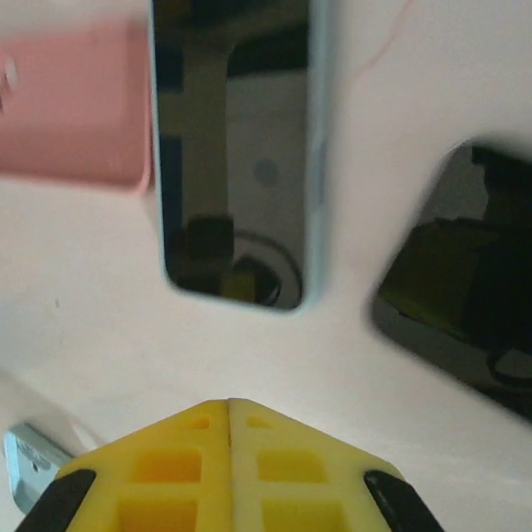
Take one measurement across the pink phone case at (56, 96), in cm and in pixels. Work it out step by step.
Actual size ≈ 7.7 cm
Edge pixels: (54, 30), (59, 181)
Size in the image = √((59 - 54)² + (181 - 30)²) = 151 px
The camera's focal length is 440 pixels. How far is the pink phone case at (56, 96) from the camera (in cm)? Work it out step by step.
Depth = focal length · actual size / size in the image = 440 · 7.7 / 151 = 22.4 cm
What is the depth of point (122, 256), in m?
0.23
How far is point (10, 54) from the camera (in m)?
0.25
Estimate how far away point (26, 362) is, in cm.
30.2
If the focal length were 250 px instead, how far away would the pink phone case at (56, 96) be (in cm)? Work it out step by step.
Depth = focal length · actual size / size in the image = 250 · 7.7 / 151 = 12.7 cm
